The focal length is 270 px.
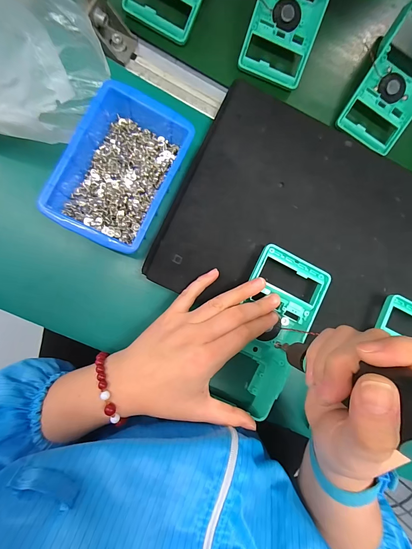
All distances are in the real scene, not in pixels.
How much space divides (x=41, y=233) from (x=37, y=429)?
0.661 ft

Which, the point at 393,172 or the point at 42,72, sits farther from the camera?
the point at 393,172

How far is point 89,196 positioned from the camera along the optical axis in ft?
0.95

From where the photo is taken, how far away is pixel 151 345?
0.26 metres

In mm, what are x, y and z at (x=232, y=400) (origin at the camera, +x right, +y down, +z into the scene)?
(32, 151, 328)

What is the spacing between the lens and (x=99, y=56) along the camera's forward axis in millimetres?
248

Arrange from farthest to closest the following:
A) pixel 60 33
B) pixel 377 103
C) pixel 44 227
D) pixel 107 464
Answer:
1. pixel 377 103
2. pixel 44 227
3. pixel 60 33
4. pixel 107 464

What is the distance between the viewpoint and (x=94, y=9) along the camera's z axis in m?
0.28

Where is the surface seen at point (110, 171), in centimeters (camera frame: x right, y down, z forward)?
(-10.5, -11.3, 30.2)

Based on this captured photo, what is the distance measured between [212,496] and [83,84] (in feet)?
1.24

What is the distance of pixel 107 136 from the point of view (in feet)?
0.97

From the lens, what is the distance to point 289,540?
0.699 feet

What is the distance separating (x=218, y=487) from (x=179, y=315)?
0.14 meters

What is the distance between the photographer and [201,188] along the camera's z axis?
298 millimetres

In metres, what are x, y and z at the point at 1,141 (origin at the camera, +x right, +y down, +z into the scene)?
(-0.215, -0.140, 0.289)

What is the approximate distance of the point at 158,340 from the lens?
0.866 feet

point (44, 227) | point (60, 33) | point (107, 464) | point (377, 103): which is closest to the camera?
point (107, 464)

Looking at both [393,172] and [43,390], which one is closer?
[43,390]

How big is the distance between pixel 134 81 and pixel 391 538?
0.52m

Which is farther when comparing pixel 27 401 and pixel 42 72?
pixel 27 401

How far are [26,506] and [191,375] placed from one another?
135 mm

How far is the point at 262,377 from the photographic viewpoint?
1.055ft

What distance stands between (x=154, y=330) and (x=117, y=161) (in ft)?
0.62
